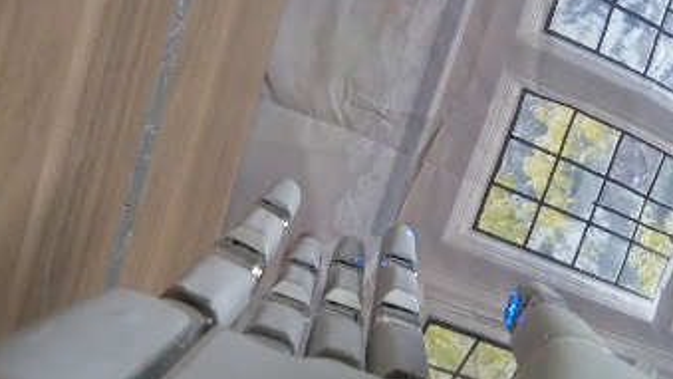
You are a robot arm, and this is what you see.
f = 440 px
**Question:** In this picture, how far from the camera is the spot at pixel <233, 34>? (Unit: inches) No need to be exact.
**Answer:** Somewhere near 15 inches.

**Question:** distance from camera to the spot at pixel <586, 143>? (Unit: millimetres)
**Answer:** About 530 millimetres from the camera.

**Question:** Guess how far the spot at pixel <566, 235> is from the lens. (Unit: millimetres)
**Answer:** The depth is 527 millimetres.

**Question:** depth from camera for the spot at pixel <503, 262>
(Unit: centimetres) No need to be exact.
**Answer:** 53 centimetres or so.

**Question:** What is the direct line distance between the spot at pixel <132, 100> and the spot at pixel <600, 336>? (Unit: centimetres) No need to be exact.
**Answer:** Just about 57 centimetres.

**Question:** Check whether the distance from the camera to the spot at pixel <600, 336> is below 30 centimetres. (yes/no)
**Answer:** no

